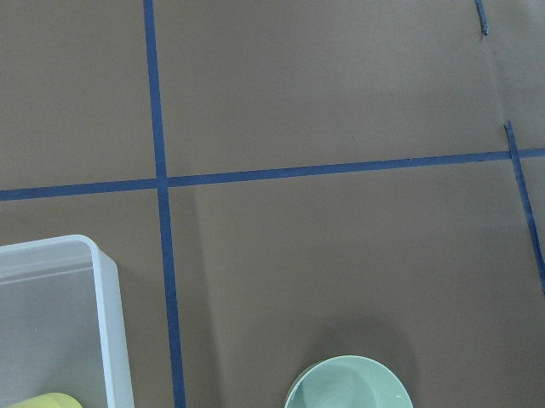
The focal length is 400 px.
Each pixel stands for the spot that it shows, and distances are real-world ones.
Please compute the straight-line distance between pixel (293, 333) and pixel (44, 340). approx. 21.9 centimetres
Check the photo: how much farther is pixel (348, 136) than pixel (43, 392)? approx. 10.5 centimetres
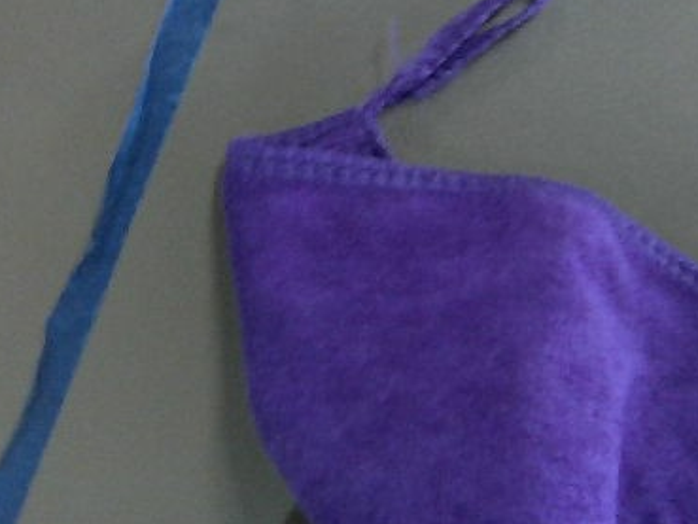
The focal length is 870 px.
Please compute the straight-line distance between pixel (666, 307) and pixel (560, 517). approx. 5.6 centimetres
Check the photo: how much farther is pixel (106, 86) than pixel (560, 517)? approx. 3.2 centimetres
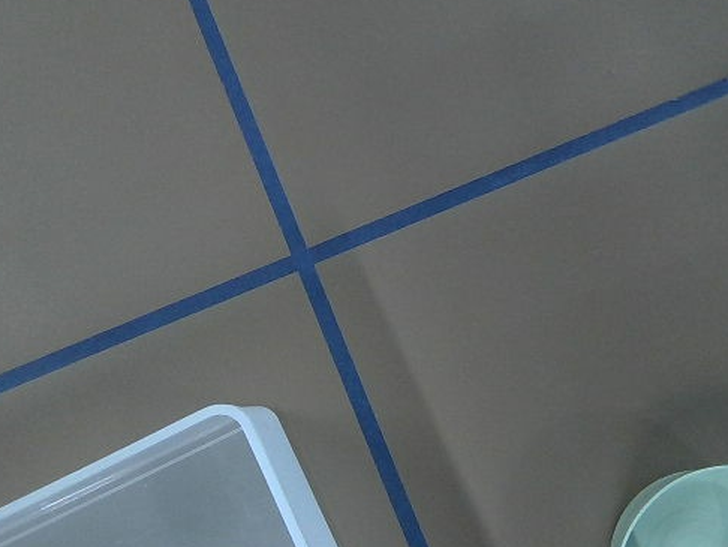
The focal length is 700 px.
Please compute the straight-line distance between pixel (718, 525) and pixel (241, 174). approx. 33.0 centimetres
